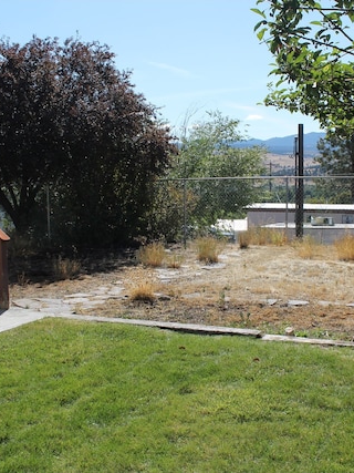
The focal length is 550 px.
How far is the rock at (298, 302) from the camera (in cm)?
706.2
